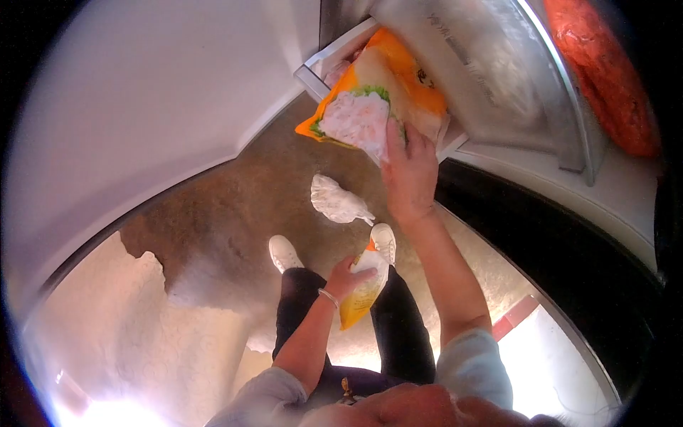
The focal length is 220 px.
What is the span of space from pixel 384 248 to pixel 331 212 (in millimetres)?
234

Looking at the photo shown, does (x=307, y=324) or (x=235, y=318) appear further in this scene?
(x=235, y=318)

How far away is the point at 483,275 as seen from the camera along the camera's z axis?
87.9cm

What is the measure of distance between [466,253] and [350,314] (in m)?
0.706

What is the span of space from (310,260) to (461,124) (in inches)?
26.86

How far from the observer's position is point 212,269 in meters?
0.854

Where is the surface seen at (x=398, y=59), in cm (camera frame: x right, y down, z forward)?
(10.6, -29.5, 29.5)

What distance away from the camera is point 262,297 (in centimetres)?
92.2

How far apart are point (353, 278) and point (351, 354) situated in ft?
3.073

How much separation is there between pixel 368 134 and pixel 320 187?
16.15 inches

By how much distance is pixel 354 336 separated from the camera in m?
1.105

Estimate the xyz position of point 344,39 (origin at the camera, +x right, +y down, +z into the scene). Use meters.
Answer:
(0.012, -0.311, 0.266)

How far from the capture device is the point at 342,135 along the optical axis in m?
0.274

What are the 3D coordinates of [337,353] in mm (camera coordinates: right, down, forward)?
(-6, 764, 1154)

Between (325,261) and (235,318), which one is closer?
(235,318)

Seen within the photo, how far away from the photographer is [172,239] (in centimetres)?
76.7

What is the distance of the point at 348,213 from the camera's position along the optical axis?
70.1cm

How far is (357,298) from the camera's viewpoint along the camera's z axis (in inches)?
19.00

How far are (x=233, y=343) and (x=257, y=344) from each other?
1.984 feet

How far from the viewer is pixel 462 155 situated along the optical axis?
359mm

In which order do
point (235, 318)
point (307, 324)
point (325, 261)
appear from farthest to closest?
point (325, 261) > point (235, 318) > point (307, 324)

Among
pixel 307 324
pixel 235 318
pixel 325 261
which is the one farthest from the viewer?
pixel 325 261
